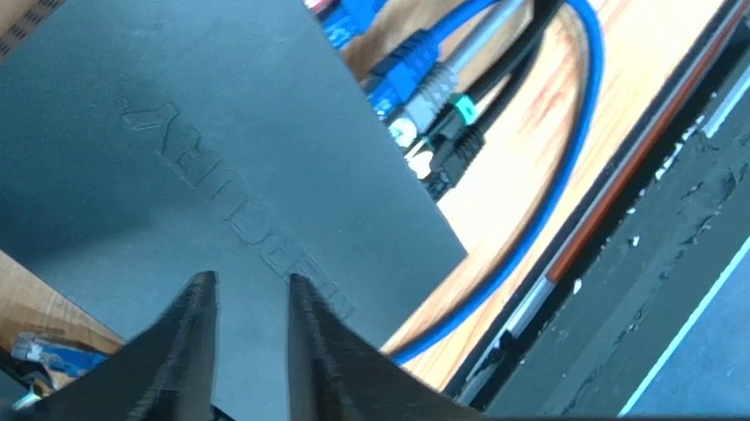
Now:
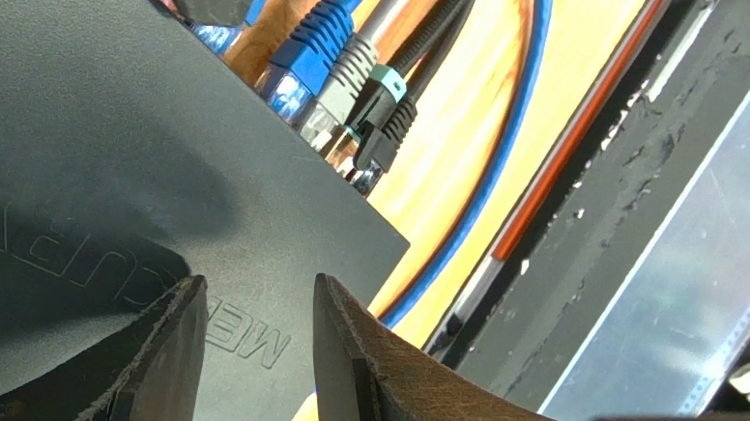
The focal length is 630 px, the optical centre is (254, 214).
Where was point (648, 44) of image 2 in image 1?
[703, 83]
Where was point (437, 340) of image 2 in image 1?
[490, 353]
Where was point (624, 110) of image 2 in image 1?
[679, 143]
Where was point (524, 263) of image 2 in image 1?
[576, 283]
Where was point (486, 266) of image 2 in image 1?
[541, 284]
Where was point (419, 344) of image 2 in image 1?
[463, 353]
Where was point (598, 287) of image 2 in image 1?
[659, 321]
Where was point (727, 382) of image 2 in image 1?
out of view
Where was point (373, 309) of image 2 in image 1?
[425, 301]
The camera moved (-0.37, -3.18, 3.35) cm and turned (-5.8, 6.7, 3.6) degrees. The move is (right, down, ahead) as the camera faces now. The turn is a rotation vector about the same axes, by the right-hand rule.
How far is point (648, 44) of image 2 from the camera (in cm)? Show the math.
Same point in image 1: (703, 83)
Lens distortion: small
Corrected for the turn = (703, 83) rotated by (5.8, -6.7, -3.6) degrees = (600, 2)
Shift in x = 600 - 648 = -48 px
Pixels from centre = 600 - 254 = 346 px
Depth = (focal length · move right - pixels from centre · move ahead) / shift = (630 · (-0.37) - 346 · 3.35) / (-48) = (-233.1 - 1159.1) / (-48) = -1392.2 / (-48) = 29.0 cm
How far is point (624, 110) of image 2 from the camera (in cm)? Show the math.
Same point in image 1: (679, 143)
Lens distortion: small
Corrected for the turn = (679, 143) rotated by (5.8, -6.7, -3.6) degrees = (579, 61)
Shift in y = 61 - 110 = -49 px
Pixels from centre = 61 - 214 = -153 px
Depth = (focal length · move down - pixels from centre · move ahead) / shift = (630 · (-3.18) - (-153) · 3.35) / (-49) = (-2003.4 - (-512.55)) / (-49) = -1490.85 / (-49) = 30.4 cm
